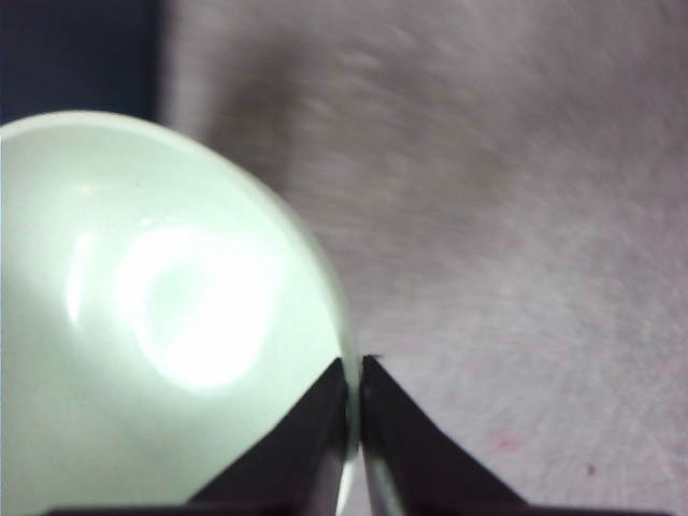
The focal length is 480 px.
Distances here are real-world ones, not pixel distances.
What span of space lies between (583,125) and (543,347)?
0.093 meters

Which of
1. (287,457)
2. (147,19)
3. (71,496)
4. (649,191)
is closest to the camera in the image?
(287,457)

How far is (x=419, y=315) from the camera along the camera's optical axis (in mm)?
217

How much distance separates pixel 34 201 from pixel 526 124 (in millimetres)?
175

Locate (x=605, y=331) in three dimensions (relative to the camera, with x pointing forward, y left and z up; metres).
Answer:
(0.202, -0.104, -0.031)

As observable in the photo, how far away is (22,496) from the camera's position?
140mm

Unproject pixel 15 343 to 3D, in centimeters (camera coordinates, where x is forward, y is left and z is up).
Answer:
(15.0, 10.4, -2.7)

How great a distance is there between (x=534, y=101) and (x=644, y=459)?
0.157m

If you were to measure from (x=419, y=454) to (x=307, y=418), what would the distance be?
23 mm

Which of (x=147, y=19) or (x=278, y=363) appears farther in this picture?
(x=147, y=19)

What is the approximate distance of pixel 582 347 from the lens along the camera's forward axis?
0.672ft

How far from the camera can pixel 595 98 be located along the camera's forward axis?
0.628 feet

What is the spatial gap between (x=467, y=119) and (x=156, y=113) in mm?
139

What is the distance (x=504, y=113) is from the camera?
0.198 m

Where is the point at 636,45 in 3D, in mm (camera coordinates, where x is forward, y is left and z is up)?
(186, -108, 81)

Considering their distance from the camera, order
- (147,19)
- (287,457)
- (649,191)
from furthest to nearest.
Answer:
1. (147,19)
2. (649,191)
3. (287,457)

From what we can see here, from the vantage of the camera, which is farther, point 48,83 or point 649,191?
point 48,83

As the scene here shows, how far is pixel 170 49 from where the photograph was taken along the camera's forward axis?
222 millimetres

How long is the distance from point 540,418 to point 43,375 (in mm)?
191

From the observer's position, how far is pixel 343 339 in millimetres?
109

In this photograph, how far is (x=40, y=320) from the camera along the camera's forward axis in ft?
0.507

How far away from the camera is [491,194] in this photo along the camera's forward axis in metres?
0.203

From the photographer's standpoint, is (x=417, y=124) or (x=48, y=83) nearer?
(x=417, y=124)
